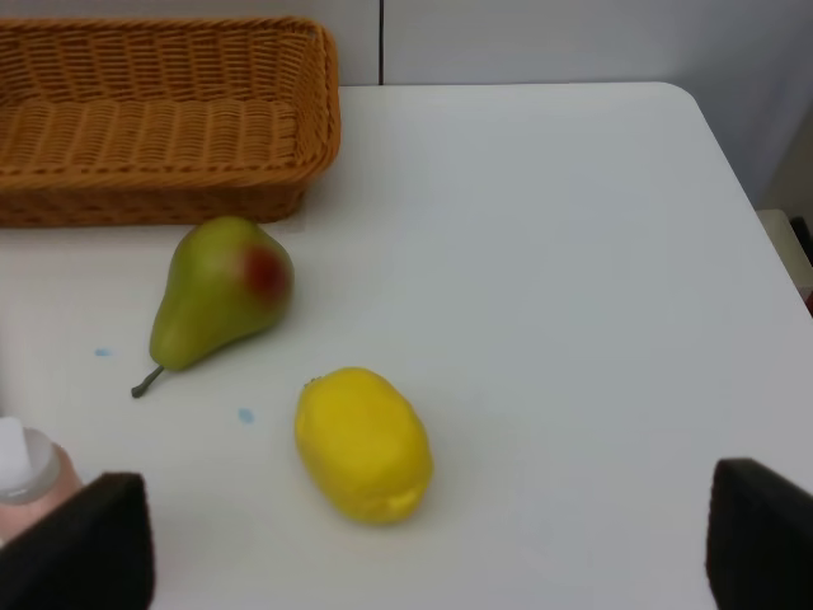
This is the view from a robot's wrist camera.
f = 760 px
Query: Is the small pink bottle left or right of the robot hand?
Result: Left
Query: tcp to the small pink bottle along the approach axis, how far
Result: Roughly 142 mm
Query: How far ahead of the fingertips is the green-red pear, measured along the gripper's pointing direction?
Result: Roughly 304 mm
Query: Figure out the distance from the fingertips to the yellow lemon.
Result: Roughly 246 mm
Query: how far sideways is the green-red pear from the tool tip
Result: 108 mm left
